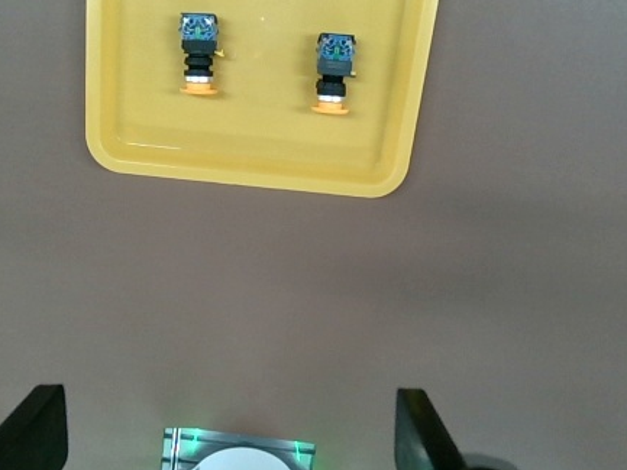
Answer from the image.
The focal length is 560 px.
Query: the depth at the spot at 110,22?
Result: 52.6 centimeters
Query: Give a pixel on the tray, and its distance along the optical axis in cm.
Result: 257,145, 59.5 centimeters
